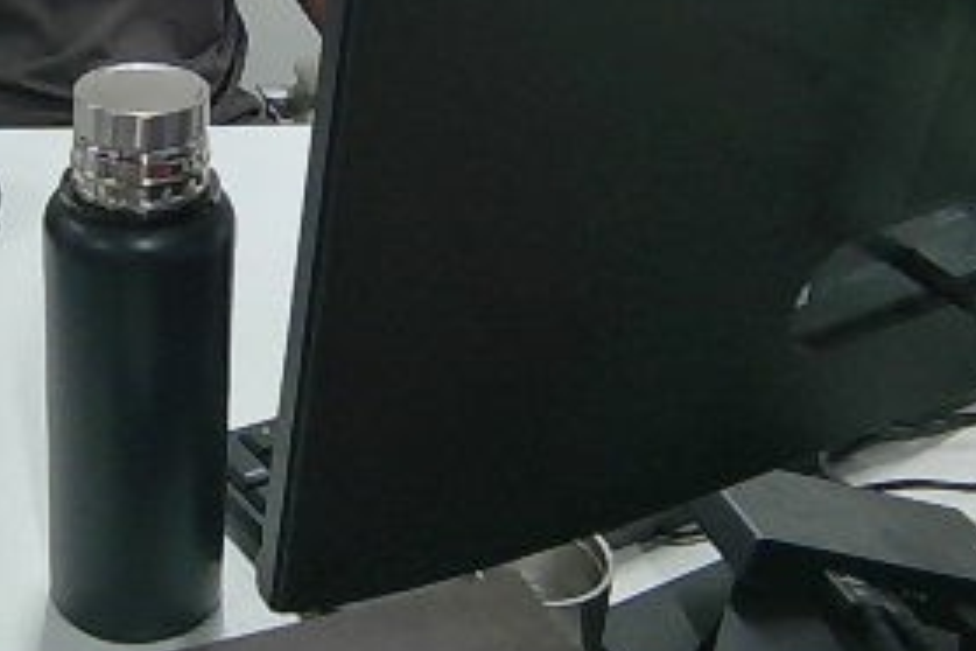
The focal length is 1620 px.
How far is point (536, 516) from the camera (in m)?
0.49
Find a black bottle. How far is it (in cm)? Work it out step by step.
Position in the image: (141, 225)
Edges: (47, 351), (229, 351)
Size in pixels = 229 - 47 = 182 px
Real size ≈ 6.7 cm
Distance = focal length · real size / size in pixels = 1620 · 6.7 / 182 = 59.6 cm
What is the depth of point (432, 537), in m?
0.47
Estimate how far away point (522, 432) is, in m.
0.47
